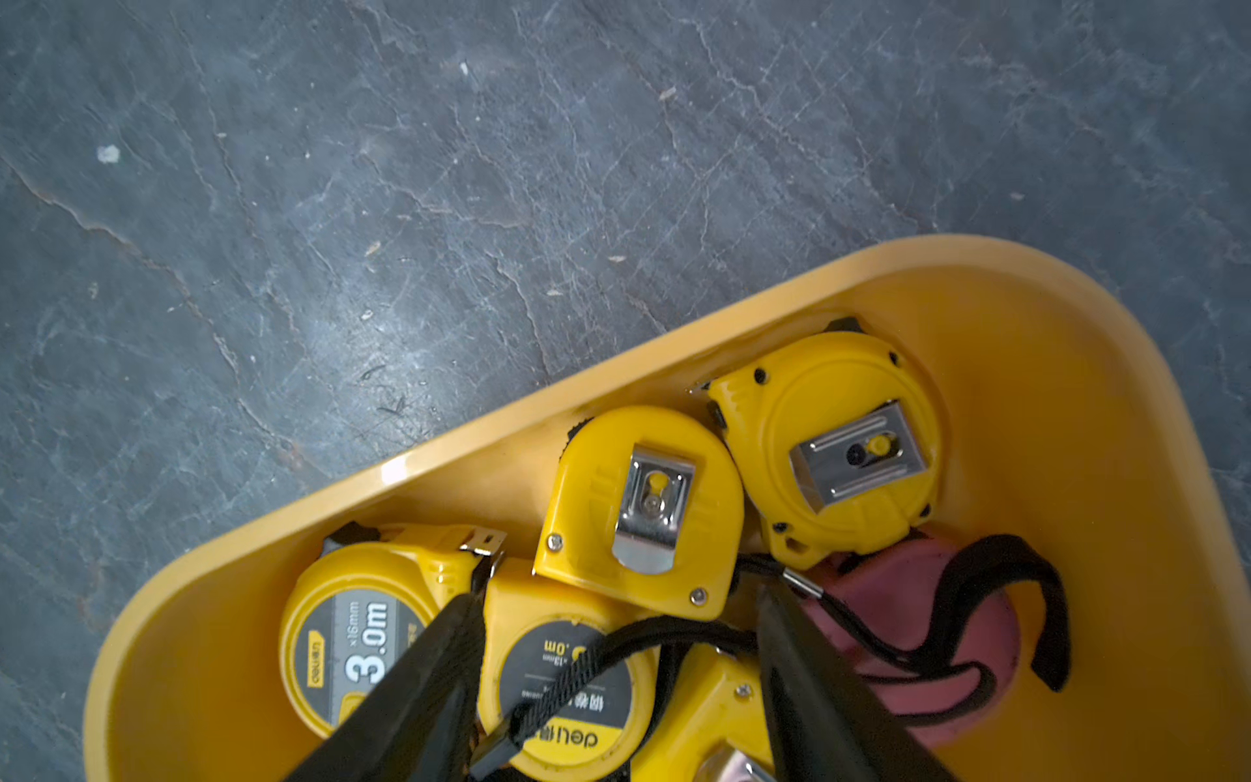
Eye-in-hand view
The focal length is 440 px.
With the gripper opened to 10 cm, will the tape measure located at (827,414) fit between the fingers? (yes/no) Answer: Yes.
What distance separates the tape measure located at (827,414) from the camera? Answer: 0.123 m.
